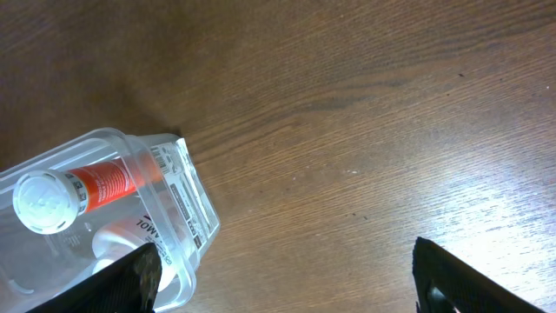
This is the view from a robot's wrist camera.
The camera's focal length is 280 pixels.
1. What advance is still needed to bring the fingertips level with the white cap near (45, 194), in cm?
5.0
2. Going by the picture from the wrist, should the gripper shift up or shift down to point at the container near (49, 261)?
down
3. tcp to the container near (49, 261) along the approach axis, how far
Give it in cm.
17.3
4. Quick one: is the white cap near (45, 194) leftward of the tool tip?
yep
5. How far to the side of the end effector does the container near (49, 261) lie, in cm? Positive means right.
-26.8
